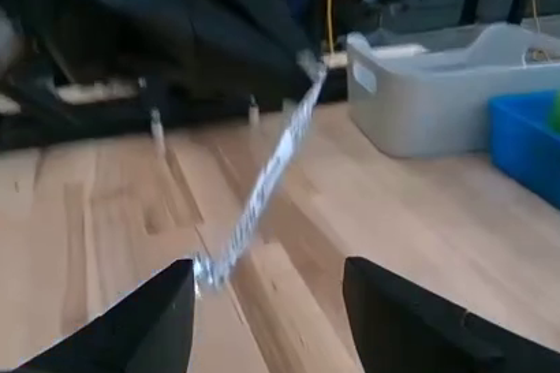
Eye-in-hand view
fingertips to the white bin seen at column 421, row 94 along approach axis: 28 cm
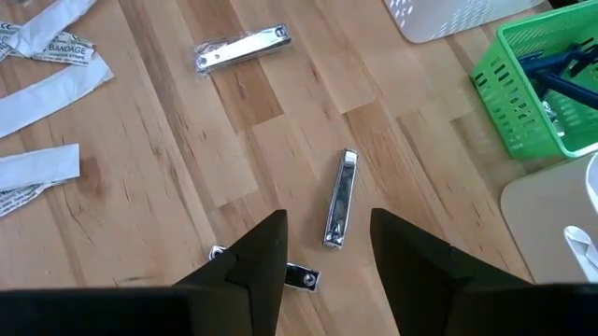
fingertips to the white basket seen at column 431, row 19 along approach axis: 18 cm
